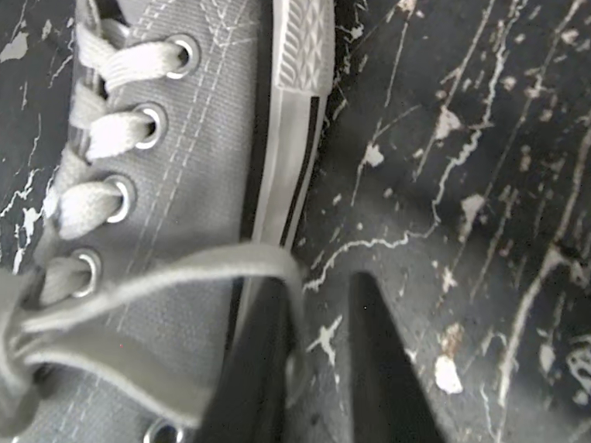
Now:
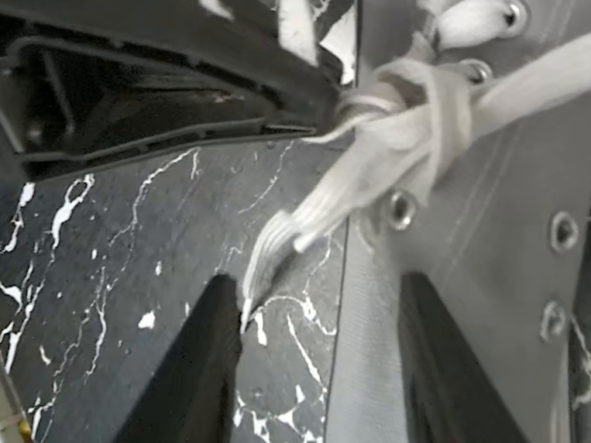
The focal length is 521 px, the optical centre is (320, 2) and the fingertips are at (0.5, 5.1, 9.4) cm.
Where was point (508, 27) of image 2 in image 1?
[117, 210]
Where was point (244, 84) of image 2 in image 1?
out of view
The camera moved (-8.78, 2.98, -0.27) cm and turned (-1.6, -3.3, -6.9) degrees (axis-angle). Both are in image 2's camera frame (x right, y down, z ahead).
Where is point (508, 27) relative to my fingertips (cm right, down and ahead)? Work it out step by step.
Same point in image 1: (117, 210)
Lens distortion: small
Corrected for the turn = (117, 210) rotated by (1.6, 3.3, 6.9) degrees = (131, 166)
Shift in x = 131 - 508 = -377 px
Pixels from centre = 131 - 320 = -189 px
Depth = (focal length * move right - pixels from centre * move ahead) / shift = (521 * (-8.78) - (-189) * (-0.27)) / (-377) = (-4574.38 - 51.03) / (-377) = -4625.41 / (-377) = 12.3 cm
Right of the camera = (x - centre x) * depth / focal length = (508 - 320) * 12.3 / 521 = 4.4 cm
Down from the camera = (y - centre y) * depth / focal length = (27 - 2) * 12.3 / 521 = 0.6 cm
Offset = (right, down, depth) - fingertips = (4.4, 0.6, 12.3) - (0.5, 5.1, 9.4) = (3.9, -4.5, 2.9) cm
Would the fingertips close on that exact spot? no
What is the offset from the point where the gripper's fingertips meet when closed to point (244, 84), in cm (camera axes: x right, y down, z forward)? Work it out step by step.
Same point in image 1: out of view, so can't triangulate
Estimated depth: about 11.0 cm
Right of the camera = (x - centre x) * depth / focal length = (244 - 320) * 11.0 / 521 = -1.6 cm
Down from the camera = (y - centre y) * depth / focal length = (84 - 2) * 11.0 / 521 = 1.7 cm
Offset = (right, down, depth) - fingertips = (-1.6, 1.7, 11.0) - (0.5, 5.1, 9.4) = (-2.1, -3.4, 1.6) cm
Would the fingertips close on that exact spot? no
